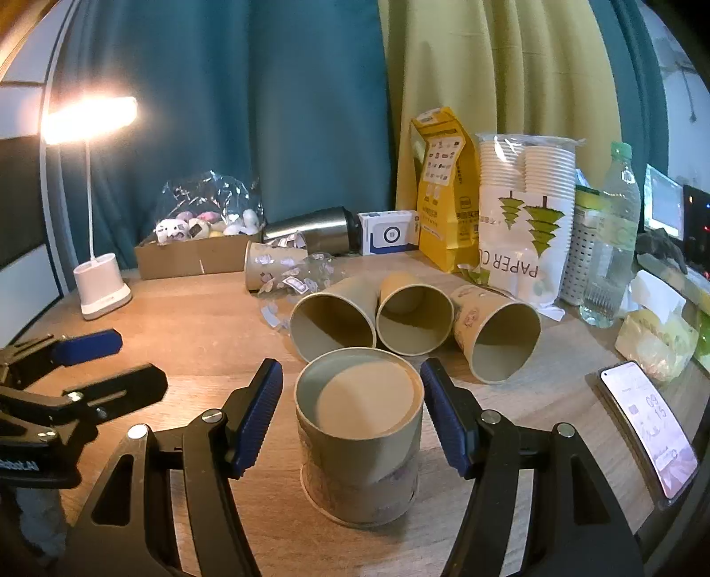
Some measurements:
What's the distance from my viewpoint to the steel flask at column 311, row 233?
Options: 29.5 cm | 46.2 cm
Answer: 46.2 cm
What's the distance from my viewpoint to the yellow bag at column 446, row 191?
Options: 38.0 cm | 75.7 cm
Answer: 38.0 cm
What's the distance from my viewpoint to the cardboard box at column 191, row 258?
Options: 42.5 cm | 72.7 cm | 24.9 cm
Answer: 42.5 cm
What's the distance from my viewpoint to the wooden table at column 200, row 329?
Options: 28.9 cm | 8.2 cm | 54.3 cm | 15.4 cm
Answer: 28.9 cm
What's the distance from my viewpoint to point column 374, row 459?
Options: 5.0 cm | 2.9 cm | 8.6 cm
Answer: 8.6 cm
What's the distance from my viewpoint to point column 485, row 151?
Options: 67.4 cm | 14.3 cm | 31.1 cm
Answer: 31.1 cm
